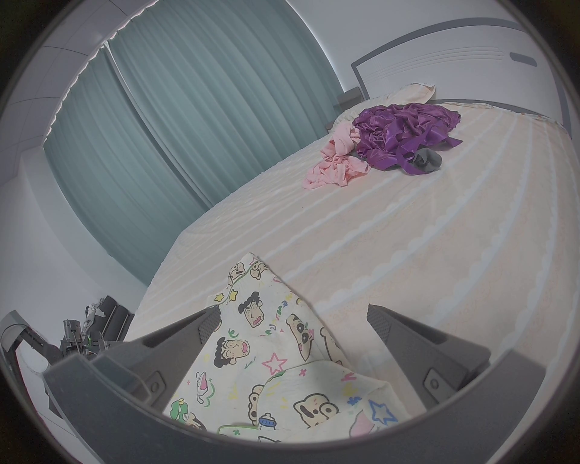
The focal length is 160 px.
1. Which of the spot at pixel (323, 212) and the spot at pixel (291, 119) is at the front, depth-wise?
spot at pixel (323, 212)
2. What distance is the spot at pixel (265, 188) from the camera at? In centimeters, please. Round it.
71
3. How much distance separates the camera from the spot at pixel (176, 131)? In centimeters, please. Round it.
104
